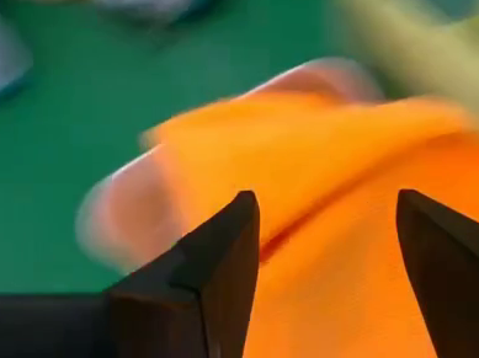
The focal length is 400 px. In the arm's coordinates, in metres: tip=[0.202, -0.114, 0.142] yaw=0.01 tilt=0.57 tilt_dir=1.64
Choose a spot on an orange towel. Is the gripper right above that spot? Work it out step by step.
Orange towel: at (387, 198)
Where the gripper would land: (314, 227)
Offset right in the picture ≈ 0.028 m
Offset up in the picture ≈ 0.010 m
Picture right, in the arm's axes = (cos(yaw), sin(yaw)) = (cos(0.01), sin(0.01)) = (1.000, 0.010)
Picture up, in the arm's axes = (-sin(yaw), cos(yaw)) = (-0.010, 1.000)
Move = offset right × picture right + offset up × picture up = 0.028 × (1.000, 0.010) + 0.010 × (-0.010, 1.000) = (0.028, 0.010) m
Goal = tip + move = (0.202, -0.114) + (0.028, 0.010) = (0.230, -0.104) m
Length of the move = √(0.028² + 0.010²) = 0.030 m
Lined up (within 0.02 m)? 0.030 ≥ 0.02, so no
